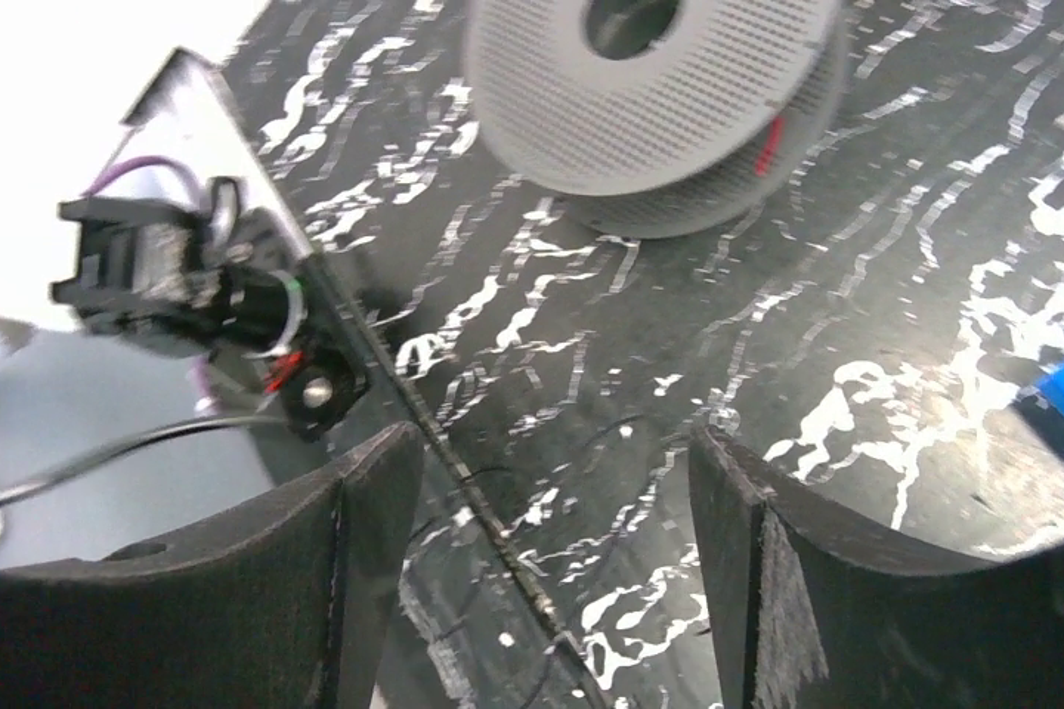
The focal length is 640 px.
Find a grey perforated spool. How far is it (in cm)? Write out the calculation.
Pixel: (690, 206)
Edge pixels: (607, 233), (844, 84)
Span in the image = sqrt((844 - 607)^2 + (233 - 84)^2) = 280 px
Physical span ≈ 14.8 cm
Depth = focal length * physical span / span in the image = 640 * 14.8 / 280 = 33.8 cm
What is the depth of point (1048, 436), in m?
0.28
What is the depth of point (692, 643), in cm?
32.3
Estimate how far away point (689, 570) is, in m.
0.33
